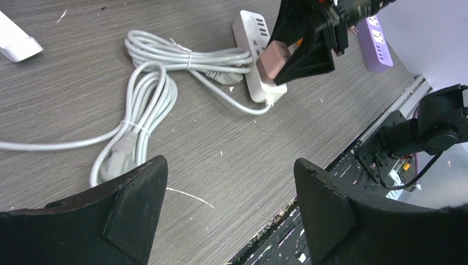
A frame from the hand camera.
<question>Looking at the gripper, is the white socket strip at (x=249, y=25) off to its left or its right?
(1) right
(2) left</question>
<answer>(1) right</answer>
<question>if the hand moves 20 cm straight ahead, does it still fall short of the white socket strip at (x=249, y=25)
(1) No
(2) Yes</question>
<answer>(2) Yes</answer>
